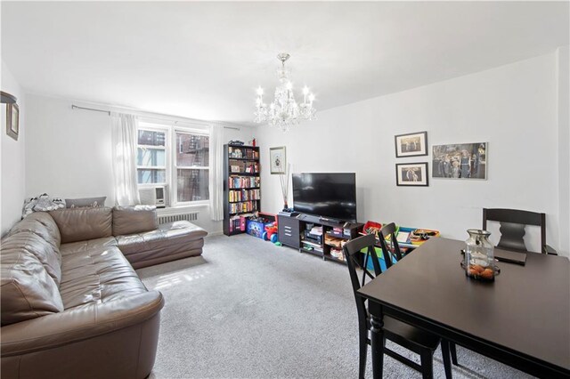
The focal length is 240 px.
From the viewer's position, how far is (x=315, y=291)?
2768mm

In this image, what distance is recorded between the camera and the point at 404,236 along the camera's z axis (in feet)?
10.3

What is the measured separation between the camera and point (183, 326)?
6.98 ft

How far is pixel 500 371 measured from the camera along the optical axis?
159 centimetres

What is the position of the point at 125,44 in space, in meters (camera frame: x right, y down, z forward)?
(-1.40, -1.26, 2.11)

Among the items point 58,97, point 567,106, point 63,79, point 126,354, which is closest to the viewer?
point 126,354

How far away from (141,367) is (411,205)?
331 cm

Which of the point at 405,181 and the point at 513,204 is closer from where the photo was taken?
the point at 513,204

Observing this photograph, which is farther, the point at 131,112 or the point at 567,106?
the point at 131,112

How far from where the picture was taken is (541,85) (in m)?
2.38

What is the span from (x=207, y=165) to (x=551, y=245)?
5320 millimetres

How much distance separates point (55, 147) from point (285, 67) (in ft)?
12.0

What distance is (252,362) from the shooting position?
1720 millimetres

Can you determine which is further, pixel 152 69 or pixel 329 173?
pixel 329 173

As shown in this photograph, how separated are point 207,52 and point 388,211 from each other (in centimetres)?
303

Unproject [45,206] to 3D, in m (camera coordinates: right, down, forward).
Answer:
(-3.21, 0.23, 3.25)

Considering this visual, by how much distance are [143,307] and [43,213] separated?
2756mm

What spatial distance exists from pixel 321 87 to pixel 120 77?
242 cm

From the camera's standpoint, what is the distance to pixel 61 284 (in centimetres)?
207

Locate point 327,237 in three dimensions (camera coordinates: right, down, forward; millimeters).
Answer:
(668, 752, 3816)

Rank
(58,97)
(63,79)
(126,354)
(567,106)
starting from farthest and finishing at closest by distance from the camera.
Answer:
(58,97) → (63,79) → (567,106) → (126,354)

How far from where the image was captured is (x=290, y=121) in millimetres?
2572

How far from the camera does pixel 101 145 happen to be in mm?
3939
